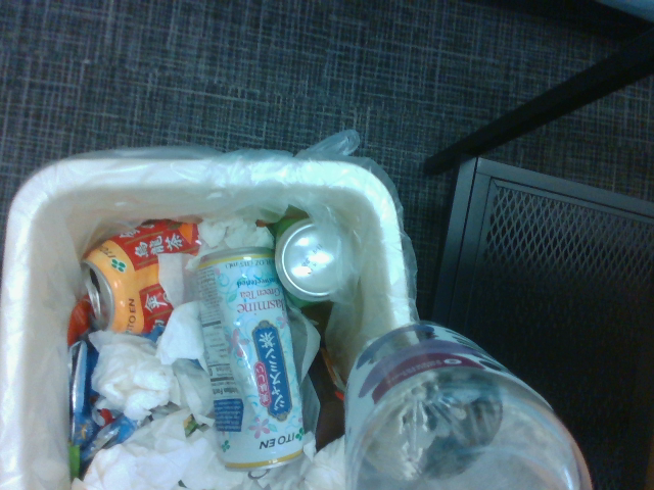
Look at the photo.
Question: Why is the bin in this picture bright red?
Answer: It isn't red; it's white.

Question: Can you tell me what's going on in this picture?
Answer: A white, lined bin holding drink cans and crumpled tissues sits on a dark grey floor beside black metal furniture, with a clear plastic container near its edge.

Question: Give me the range from the camera to the bin wall at <380, 240>. Reply in plain English.
Answer: About 0.404 m from the camera.

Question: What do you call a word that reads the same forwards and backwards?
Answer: A palindrome

Question: What's the 3D distance the surface at <173, 386> to the surface at <61, 443>? Reply in plain English.
Answer: ~0.084 m

Question: Which is farther from the spot the photo was taken from, the surface at <281, 301> or the surface at <29, 114>? Reply in plain English.
Answer: That would be the surface at <29, 114>.

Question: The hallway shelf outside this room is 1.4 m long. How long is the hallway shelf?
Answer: 1.4 m

Question: Tell me the distance between the surface at <280, 51> and the bin wall at <380, 240>. Reply in plain English.
Answer: 0.473 m

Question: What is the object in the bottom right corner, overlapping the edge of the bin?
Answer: A clear plastic container with a purple label

